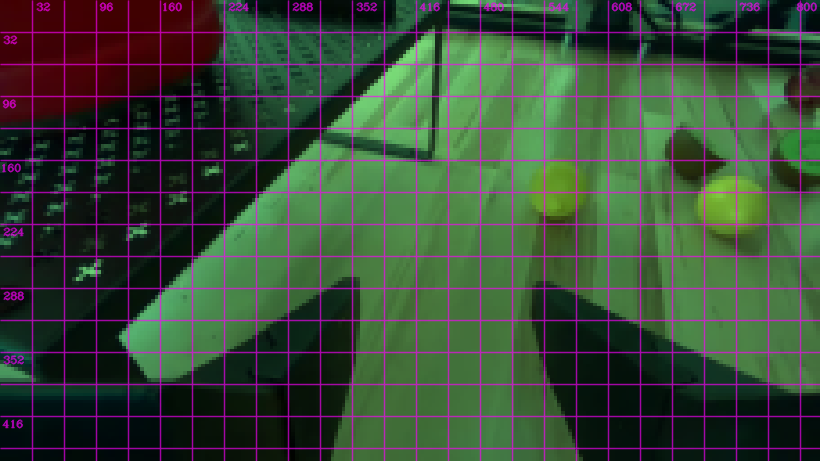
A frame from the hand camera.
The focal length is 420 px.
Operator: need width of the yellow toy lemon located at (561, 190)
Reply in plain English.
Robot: Looks like 42 mm.
